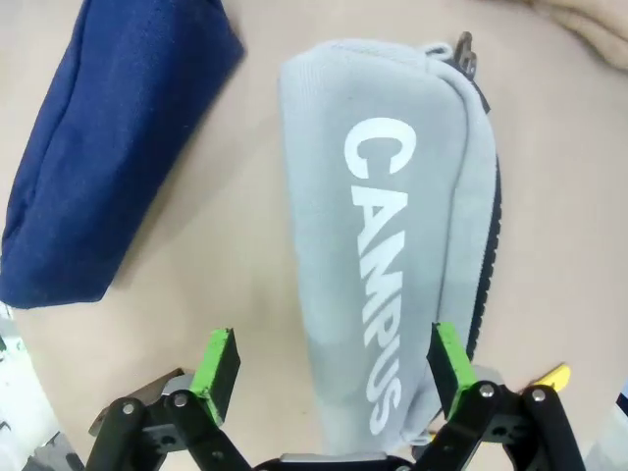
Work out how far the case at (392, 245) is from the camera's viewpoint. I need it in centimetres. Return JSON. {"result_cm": 14.1}
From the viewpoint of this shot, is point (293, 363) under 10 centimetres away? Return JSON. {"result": false}
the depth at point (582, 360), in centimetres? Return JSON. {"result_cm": 22.3}
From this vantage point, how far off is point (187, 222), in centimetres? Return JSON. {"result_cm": 20.6}
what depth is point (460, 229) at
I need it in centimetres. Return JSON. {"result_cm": 15.4}
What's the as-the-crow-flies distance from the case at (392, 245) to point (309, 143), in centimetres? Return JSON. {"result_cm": 5.6}
